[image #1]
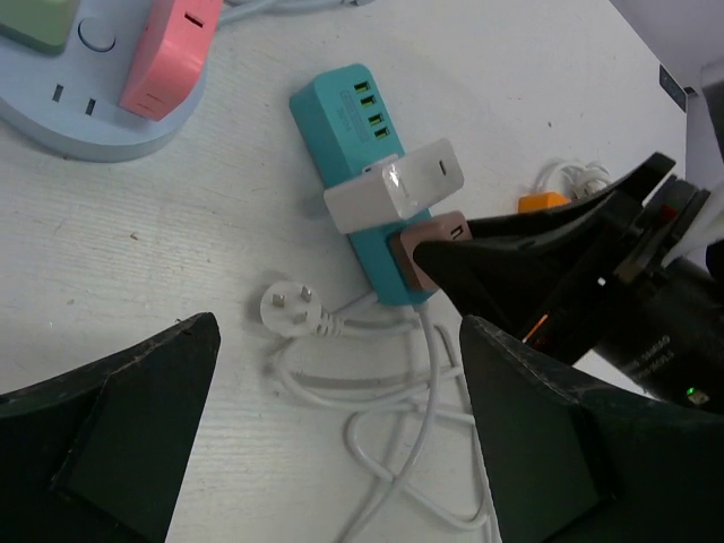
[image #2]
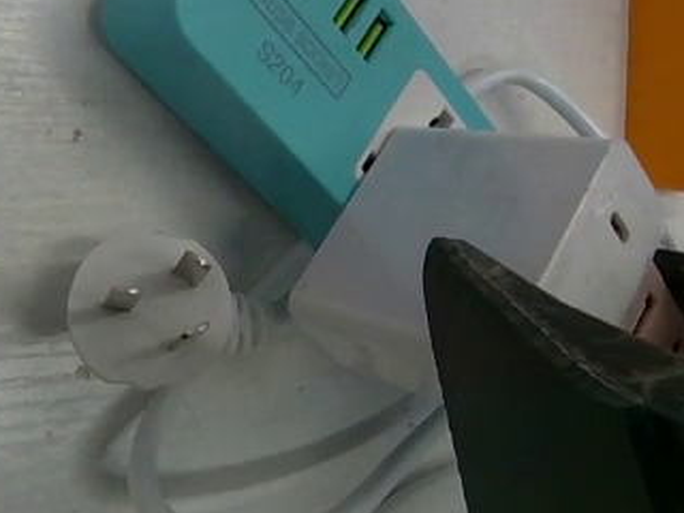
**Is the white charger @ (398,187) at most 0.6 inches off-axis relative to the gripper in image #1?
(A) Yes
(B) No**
B

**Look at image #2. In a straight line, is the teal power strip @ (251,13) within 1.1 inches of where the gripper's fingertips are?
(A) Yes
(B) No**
B

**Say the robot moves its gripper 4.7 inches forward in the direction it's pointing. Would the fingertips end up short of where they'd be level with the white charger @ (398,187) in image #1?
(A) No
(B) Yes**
A

